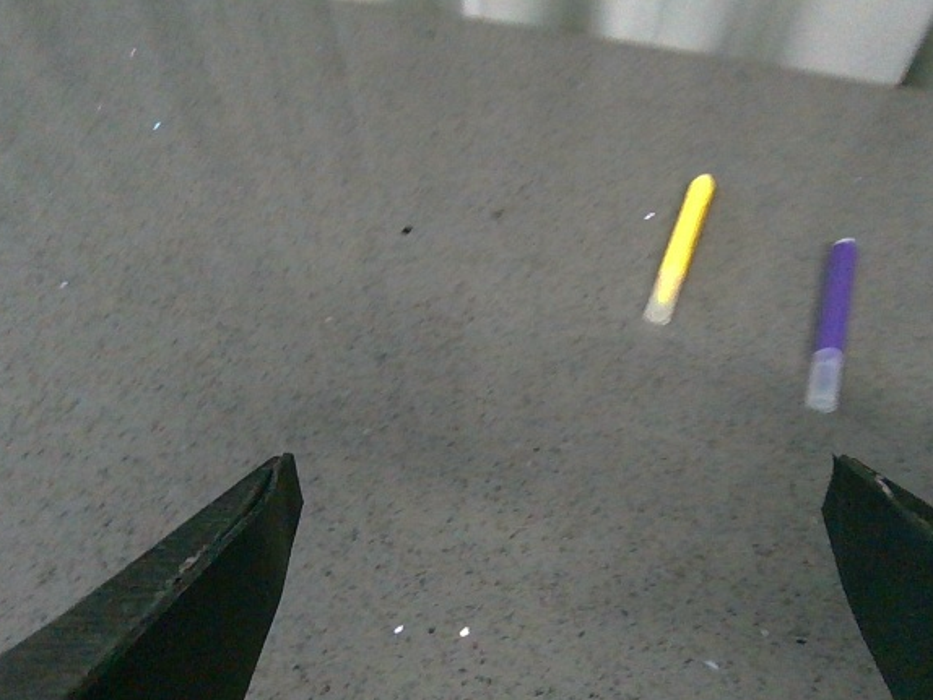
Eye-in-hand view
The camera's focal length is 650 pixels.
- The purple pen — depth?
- around 36.8 cm
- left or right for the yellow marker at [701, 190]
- right
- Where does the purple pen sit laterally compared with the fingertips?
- right: 18.0 cm
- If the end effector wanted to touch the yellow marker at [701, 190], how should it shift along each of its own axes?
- right: 13.2 cm, down: 6.1 cm, forward: 36.1 cm
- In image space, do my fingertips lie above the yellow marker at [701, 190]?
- no
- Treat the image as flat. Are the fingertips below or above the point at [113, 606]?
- above
